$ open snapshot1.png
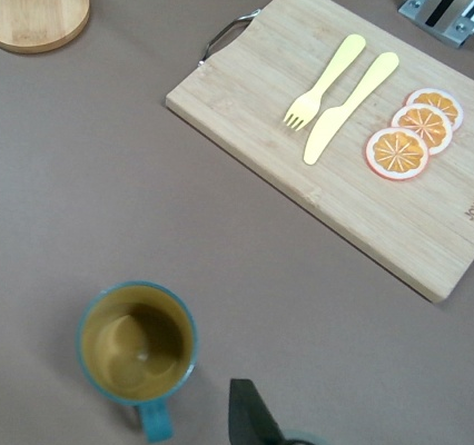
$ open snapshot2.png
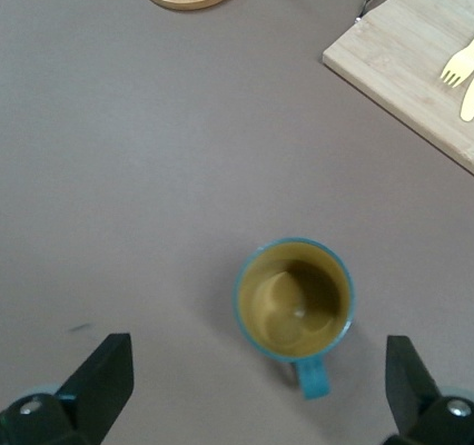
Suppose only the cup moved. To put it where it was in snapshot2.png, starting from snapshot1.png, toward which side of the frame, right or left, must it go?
Right.

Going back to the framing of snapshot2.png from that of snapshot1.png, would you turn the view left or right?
Left.

